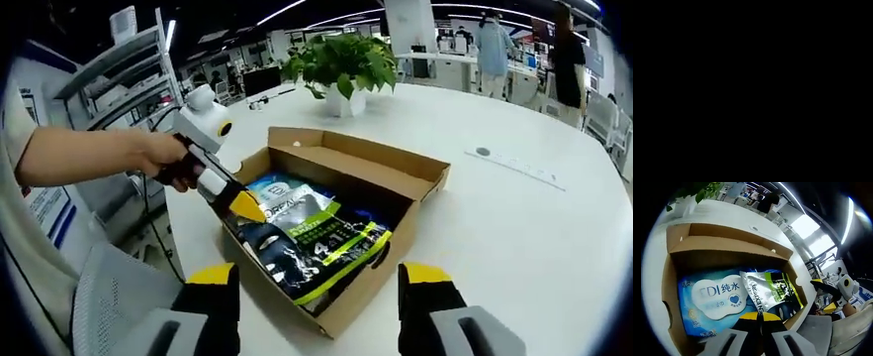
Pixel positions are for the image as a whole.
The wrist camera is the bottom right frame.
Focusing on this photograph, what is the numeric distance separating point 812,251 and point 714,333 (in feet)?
15.93

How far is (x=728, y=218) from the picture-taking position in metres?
0.31

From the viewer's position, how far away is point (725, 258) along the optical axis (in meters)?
0.12

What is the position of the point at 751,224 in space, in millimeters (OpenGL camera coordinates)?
(-61, 363, -438)

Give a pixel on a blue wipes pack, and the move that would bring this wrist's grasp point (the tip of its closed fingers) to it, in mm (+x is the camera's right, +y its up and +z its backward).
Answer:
[711, 299], offset (-75, 13, 25)

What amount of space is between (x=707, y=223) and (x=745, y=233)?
0.19 meters

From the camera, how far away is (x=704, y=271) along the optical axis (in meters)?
0.11

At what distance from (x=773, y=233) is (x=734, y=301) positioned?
66.5cm

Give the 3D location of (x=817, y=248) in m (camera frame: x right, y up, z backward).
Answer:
(3.295, 1.594, -3.289)

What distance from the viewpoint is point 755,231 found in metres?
0.40

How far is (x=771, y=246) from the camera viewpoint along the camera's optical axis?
28.4 centimetres

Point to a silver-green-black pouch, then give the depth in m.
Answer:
[773, 293], 0.152 m

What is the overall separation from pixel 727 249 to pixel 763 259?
0.289ft

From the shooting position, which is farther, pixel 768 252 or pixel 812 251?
pixel 812 251

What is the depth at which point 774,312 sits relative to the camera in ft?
0.42

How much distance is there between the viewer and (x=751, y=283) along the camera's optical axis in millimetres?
138

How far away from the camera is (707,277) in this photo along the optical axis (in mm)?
113

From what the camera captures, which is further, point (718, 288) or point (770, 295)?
point (770, 295)

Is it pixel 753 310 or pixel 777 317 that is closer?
pixel 777 317
